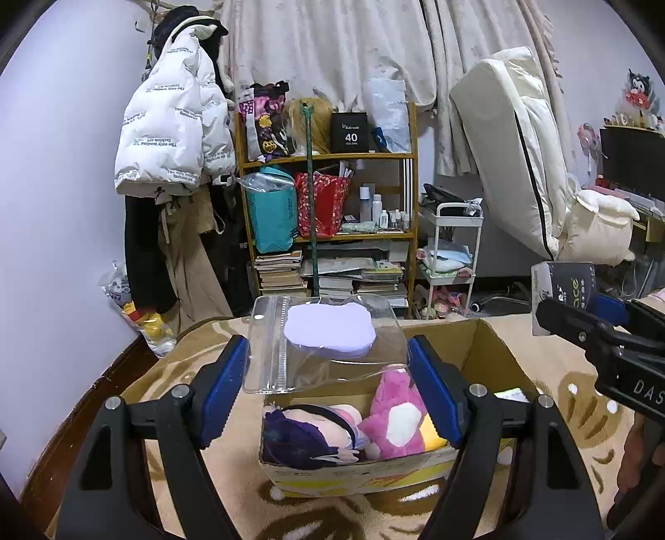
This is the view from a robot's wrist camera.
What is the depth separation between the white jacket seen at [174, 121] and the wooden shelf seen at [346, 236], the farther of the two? 45.5 centimetres
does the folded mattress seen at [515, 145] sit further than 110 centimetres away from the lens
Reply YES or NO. NO
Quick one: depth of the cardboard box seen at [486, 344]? 25.3 centimetres
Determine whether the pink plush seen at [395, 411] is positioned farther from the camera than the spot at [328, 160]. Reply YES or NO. NO
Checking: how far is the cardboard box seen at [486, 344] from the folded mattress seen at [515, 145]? 70.2 centimetres
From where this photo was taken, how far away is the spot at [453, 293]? 126.3 centimetres
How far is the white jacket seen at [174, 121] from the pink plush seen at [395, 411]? 84.5 centimetres
